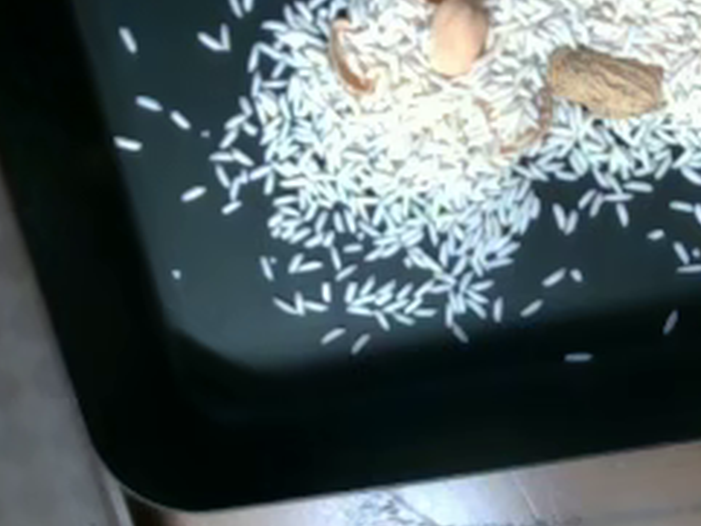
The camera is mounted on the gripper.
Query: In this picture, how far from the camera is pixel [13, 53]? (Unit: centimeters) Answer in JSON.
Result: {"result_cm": 23.5}
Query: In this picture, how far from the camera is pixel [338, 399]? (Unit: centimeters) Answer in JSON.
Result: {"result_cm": 26.0}
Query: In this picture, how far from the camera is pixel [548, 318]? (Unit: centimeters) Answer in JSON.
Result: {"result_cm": 24.5}
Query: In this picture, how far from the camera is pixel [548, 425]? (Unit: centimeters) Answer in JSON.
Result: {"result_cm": 23.2}
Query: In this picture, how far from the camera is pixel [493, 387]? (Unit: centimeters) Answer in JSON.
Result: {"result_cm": 24.9}
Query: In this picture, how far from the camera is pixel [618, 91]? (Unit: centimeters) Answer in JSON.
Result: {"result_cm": 22.7}
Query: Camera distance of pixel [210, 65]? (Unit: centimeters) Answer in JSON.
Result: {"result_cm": 24.5}
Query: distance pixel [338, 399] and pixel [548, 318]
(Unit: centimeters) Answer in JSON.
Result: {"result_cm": 6.2}
